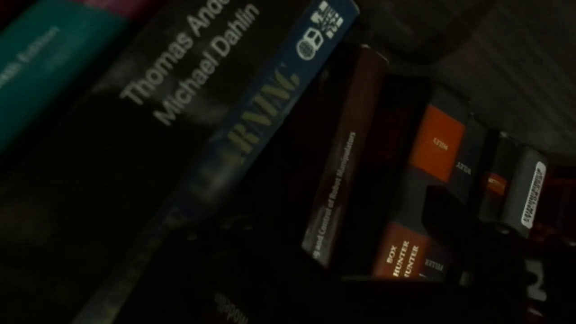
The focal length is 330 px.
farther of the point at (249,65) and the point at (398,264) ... The point at (398,264)
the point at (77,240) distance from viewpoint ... 9 cm
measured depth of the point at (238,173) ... 12 cm
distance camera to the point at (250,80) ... 11 cm
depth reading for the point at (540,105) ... 18 cm
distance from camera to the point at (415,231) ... 17 cm
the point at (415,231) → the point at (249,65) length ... 12 cm
